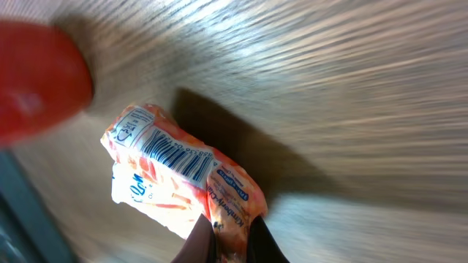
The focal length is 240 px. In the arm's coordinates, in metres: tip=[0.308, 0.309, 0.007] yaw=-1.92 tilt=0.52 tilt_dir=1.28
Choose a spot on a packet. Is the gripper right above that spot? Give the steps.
Packet: at (175, 175)
Going straight down, the gripper lands at: (251, 191)
Offset right in the image ≈ -0.017 m
Offset up in the image ≈ 0.020 m
Image right, in the arm's axes = (cos(yaw), sin(yaw)) = (cos(-1.92), sin(-1.92)) = (-0.342, -0.940)
Image up, in the arm's axes = (-sin(yaw), cos(yaw)) = (0.940, -0.342)
Move = offset right * image right + offset up * image up = -0.017 * (-0.342, -0.940) + 0.020 * (0.940, -0.342) = (0.025, 0.009) m
Goal = tip + move = (0.308, 0.309) + (0.025, 0.009) = (0.333, 0.318) m
Distance to move = sqrt(0.025^2 + 0.009^2) = 0.027 m
Lined up (within 0.02 m)? 0.027 >= 0.02, so no
